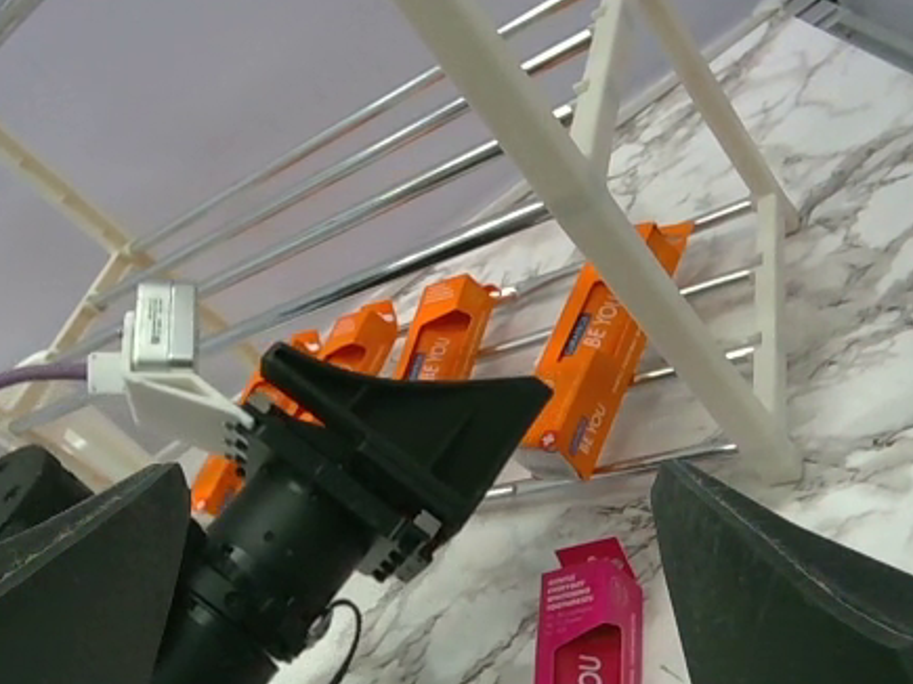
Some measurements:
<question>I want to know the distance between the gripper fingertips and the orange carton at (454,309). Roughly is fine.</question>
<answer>around 0.40 m</answer>
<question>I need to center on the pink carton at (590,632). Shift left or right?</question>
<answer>right</answer>
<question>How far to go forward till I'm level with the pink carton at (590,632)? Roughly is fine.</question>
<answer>around 0.07 m</answer>
